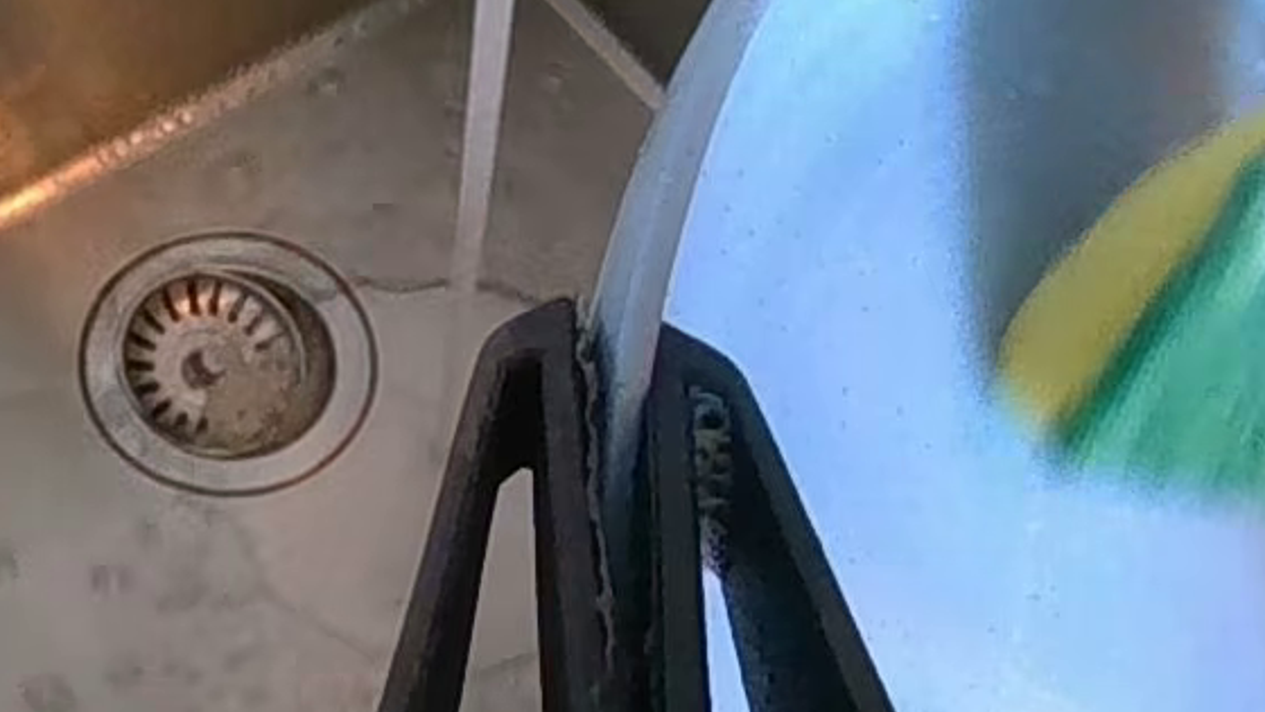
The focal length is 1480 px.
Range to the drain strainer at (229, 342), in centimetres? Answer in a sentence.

The distance from the camera to the drain strainer at (229, 342) is 61.4 cm.

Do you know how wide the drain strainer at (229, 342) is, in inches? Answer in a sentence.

In reality, the drain strainer at (229, 342) is 4.7 in wide.

